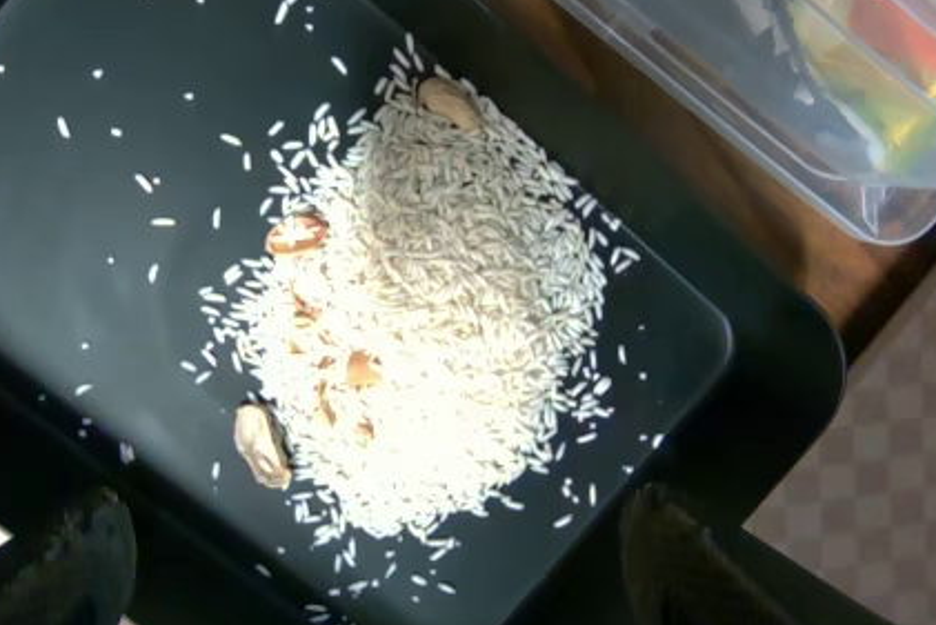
Question: Across and up/down, how far is the container at (852,25) from where the TCP is pointing, in m?
Answer: right by 0.115 m, up by 0.049 m

Question: How far forward until the jaws are level with the container at (852,25), in m?
Answer: 0.108 m

